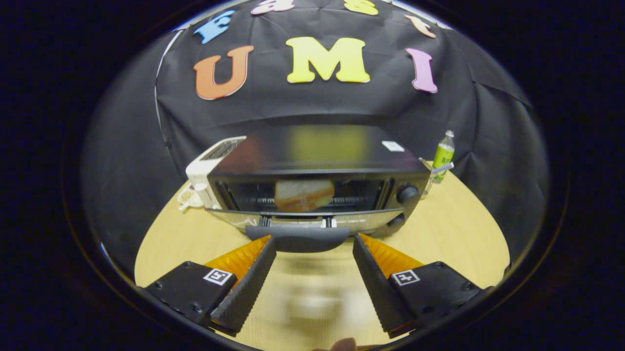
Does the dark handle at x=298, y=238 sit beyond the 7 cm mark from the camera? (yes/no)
Yes
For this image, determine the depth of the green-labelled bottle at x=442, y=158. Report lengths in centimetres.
About 39.6 cm
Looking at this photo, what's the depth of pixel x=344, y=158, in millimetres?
About 229 mm
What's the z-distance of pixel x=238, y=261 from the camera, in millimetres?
About 91 mm
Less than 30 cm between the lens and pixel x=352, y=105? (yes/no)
No
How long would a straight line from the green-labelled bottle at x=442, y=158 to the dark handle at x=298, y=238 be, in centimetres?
About 52.4 cm
